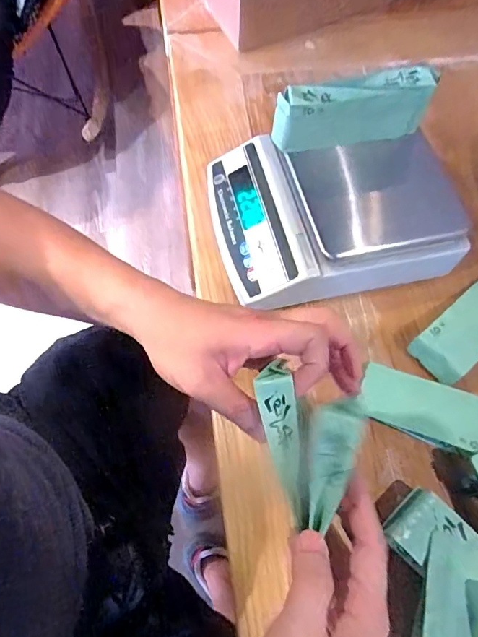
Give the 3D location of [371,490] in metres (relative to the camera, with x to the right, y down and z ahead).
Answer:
(0.123, 0.160, 0.415)

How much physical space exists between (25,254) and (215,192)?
25.7cm

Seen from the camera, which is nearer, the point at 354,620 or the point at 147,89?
the point at 354,620

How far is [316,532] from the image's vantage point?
0.881ft

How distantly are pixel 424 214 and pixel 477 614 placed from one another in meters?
0.386

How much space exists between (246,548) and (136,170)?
1342mm

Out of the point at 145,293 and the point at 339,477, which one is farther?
the point at 145,293

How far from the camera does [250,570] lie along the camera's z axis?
383 mm

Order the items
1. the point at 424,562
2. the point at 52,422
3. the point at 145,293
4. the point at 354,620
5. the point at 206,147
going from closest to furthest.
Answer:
the point at 354,620 < the point at 145,293 < the point at 424,562 < the point at 52,422 < the point at 206,147

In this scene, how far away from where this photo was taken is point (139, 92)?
1.699 metres

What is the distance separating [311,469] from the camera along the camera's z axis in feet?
0.919

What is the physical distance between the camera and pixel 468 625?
1.109ft

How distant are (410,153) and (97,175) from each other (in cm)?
121.2

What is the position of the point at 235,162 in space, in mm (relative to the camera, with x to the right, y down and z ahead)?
(-5, -176, 530)

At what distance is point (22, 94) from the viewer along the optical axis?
4.482 ft

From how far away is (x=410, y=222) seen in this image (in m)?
0.516

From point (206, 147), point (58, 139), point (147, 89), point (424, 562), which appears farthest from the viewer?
point (147, 89)

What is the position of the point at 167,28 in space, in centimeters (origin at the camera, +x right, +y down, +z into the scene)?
(-10.7, -42.8, 70.2)

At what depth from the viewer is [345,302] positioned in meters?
0.493

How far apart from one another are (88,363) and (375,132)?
1.430 feet

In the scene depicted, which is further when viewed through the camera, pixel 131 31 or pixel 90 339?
pixel 131 31

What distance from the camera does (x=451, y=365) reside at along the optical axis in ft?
1.486

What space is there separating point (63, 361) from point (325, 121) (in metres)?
0.421
